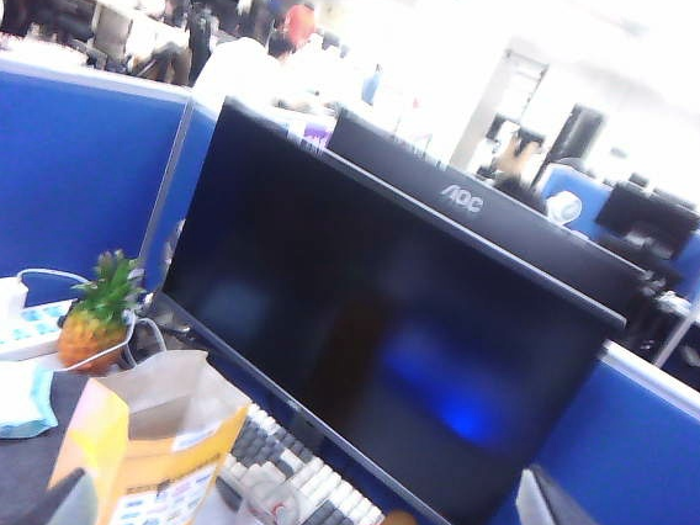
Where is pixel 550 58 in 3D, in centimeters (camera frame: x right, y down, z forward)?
(171.4, -174.6, 477.3)

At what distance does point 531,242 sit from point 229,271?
495 millimetres

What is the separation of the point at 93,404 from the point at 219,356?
0.484m

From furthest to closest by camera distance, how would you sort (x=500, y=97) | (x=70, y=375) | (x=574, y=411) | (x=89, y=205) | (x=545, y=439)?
1. (x=500, y=97)
2. (x=89, y=205)
3. (x=70, y=375)
4. (x=574, y=411)
5. (x=545, y=439)

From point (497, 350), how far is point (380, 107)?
4552 mm

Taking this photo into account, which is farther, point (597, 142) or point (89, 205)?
point (597, 142)

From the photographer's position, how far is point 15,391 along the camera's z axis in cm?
80.4

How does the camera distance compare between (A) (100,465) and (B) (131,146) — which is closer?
(A) (100,465)

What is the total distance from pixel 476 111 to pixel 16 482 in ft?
15.817

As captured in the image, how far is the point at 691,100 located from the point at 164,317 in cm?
470.8

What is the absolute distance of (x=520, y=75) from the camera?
16.069 feet

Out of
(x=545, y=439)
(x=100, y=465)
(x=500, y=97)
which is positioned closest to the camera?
(x=100, y=465)

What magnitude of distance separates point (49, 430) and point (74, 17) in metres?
4.066

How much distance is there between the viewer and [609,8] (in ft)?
14.788

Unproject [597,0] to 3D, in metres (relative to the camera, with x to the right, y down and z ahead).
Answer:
(2.015, -2.136, 4.539)

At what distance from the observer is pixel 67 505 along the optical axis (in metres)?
0.088

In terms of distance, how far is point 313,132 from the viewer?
1.468 m

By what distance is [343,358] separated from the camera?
2.615 feet

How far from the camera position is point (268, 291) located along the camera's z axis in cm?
84.7

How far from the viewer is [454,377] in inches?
28.26

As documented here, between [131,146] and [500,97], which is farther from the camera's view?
[500,97]

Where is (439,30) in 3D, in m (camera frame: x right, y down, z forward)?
(0.814, -2.117, 5.093)

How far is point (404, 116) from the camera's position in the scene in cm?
497.2
